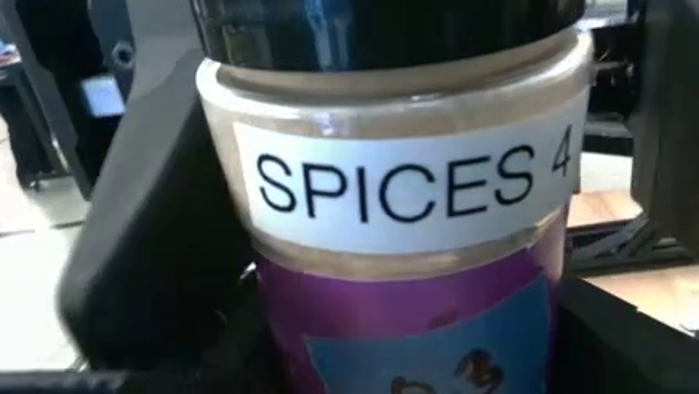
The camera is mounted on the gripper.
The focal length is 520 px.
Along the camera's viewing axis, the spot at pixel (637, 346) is 0.06m out.
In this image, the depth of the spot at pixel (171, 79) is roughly 0.08m.
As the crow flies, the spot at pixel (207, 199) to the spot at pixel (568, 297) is 0.06m.
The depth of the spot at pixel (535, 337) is 0.07m.
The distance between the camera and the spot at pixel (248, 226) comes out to 0.07m.
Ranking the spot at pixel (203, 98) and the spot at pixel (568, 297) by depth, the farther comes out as the spot at pixel (568, 297).
